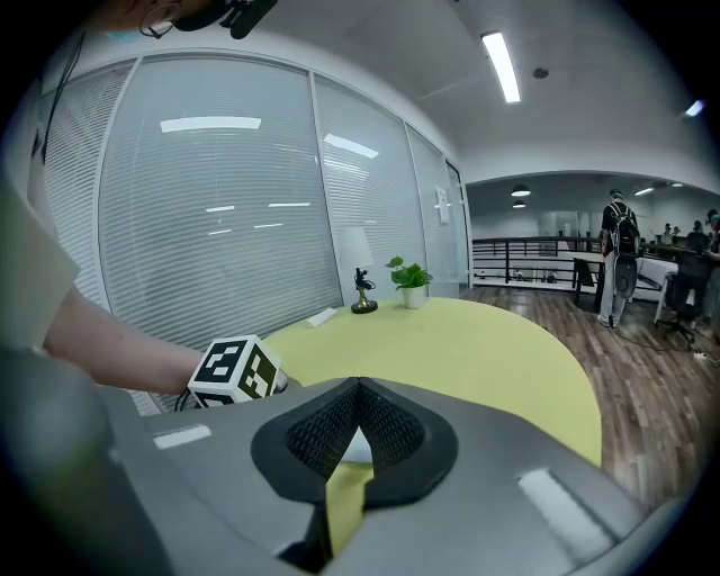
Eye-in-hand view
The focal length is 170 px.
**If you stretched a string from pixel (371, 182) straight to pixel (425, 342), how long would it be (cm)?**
approx 112.7 centimeters

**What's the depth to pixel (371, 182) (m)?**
1.100 meters.

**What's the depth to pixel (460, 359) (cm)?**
Its depth is about 34.4 centimeters.

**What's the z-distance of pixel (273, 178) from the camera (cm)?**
It's about 67.6 centimeters away.

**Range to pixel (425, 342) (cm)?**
Estimated at 44.8 centimeters.

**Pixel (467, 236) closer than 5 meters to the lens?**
yes

